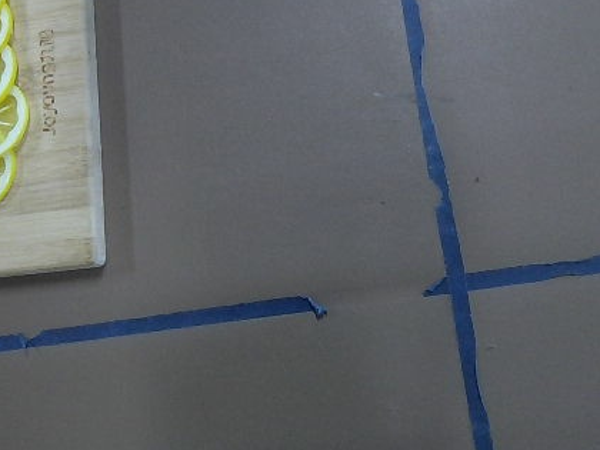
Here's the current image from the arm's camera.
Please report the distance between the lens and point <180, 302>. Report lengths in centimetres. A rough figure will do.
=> Roughly 40 centimetres
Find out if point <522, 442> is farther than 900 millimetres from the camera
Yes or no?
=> No
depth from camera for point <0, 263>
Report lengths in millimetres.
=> Roughly 405 millimetres
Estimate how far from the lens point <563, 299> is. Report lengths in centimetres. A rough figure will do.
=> Roughly 38 centimetres
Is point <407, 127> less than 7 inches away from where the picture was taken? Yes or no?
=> No
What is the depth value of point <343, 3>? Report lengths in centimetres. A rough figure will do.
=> Roughly 41 centimetres
